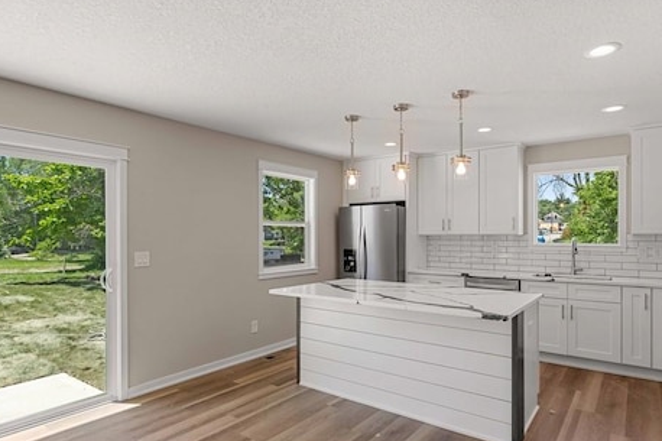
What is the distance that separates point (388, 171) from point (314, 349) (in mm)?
2661

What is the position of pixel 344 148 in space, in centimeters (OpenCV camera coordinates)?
(17, -83, 510)

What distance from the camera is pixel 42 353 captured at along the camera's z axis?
326 cm

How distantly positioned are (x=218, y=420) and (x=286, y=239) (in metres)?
2.47

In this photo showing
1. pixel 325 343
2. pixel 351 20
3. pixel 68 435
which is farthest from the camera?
pixel 325 343

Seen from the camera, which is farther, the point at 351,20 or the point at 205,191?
the point at 205,191

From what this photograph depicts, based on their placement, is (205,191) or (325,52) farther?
(205,191)

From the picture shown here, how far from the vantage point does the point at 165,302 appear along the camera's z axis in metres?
3.87

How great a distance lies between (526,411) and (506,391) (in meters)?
0.38

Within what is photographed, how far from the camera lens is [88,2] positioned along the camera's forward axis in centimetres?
199

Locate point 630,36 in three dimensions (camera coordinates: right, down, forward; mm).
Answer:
(1539, -939, 2201)

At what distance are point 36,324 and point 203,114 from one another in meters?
2.02

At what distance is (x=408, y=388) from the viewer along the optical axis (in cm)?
314

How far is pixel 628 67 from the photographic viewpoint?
8.53 ft

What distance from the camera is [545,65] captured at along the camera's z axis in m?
2.60

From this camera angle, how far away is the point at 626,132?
13.8 ft

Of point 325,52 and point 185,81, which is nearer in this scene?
point 325,52

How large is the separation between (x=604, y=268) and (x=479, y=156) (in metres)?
1.77

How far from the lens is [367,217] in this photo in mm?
5378

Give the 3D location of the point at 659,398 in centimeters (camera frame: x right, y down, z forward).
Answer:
(263, 142, 335)

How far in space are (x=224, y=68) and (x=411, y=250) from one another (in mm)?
3387

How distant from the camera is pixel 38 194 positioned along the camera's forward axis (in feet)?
10.7

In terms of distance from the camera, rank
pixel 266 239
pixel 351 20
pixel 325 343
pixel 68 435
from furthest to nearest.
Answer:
pixel 266 239 → pixel 325 343 → pixel 68 435 → pixel 351 20
